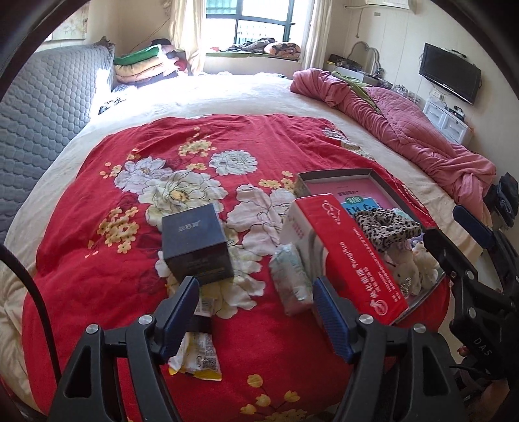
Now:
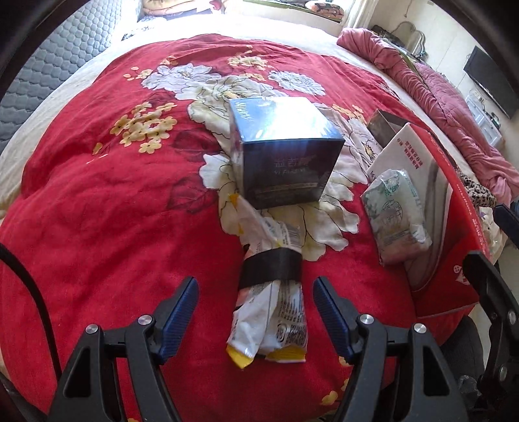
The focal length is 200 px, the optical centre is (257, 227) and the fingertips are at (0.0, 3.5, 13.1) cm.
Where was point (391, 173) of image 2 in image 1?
[279, 249]
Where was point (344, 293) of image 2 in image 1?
[250, 339]
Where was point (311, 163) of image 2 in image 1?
[211, 259]
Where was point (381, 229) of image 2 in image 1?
[280, 291]
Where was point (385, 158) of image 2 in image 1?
[284, 232]
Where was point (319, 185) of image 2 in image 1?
[227, 268]
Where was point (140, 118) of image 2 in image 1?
[115, 223]
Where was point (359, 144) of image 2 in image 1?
[275, 217]
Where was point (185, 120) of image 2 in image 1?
[144, 224]
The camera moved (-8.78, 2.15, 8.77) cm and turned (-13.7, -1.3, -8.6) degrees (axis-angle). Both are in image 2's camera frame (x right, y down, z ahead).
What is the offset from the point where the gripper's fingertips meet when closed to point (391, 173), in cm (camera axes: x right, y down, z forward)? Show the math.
In image 1: (279, 249)
Lens distortion: too large to triangulate
Depth by eye ~ 14.4 cm
Right of the camera ~ 12.0 cm
Down from the camera ~ -4.8 cm
From the fingertips = (right, down, depth) - fingertips = (12.0, -4.8, 14.4) - (0.0, 3.5, 13.1) = (12.0, -8.3, 1.3) cm
Between the fingers? no
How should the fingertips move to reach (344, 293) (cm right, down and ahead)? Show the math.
In image 1: (250, 339)
Lens distortion: too large to triangulate
Depth by eye ~ 14.1 cm
Right of the camera ~ 6.9 cm
Down from the camera ~ 5.3 cm
From the fingertips = (right, down, depth) - fingertips = (6.9, 5.3, 14.1) - (0.0, 3.5, 13.1) = (6.9, 1.8, 1.0) cm
Between the fingers? no
